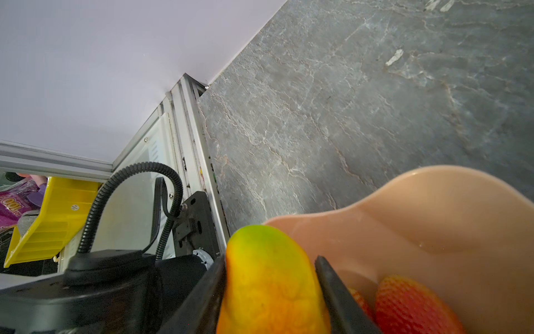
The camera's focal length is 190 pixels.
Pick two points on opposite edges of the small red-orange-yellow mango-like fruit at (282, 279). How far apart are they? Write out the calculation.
Real size ≈ 3.7 cm
Endpoints: (226, 279), (317, 279)
Apparent size = 317 − 226 = 91 px
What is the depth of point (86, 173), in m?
0.41
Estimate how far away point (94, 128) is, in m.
0.38
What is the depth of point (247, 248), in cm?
8.1
